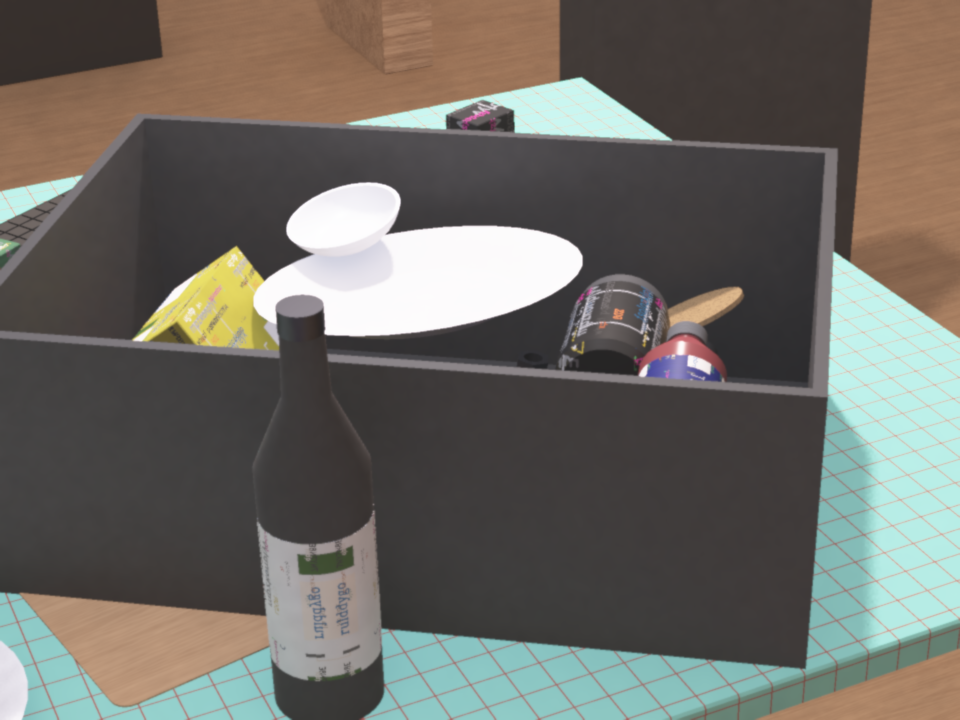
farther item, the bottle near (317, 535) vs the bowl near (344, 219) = The bowl
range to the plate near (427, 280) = 4.9 feet
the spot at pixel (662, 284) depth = 5.3 feet
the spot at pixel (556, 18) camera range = 16.7 feet
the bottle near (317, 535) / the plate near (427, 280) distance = 1.2 feet
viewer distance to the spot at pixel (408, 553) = 4.3 feet
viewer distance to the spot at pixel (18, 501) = 4.5 feet
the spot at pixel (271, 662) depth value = 4.2 feet
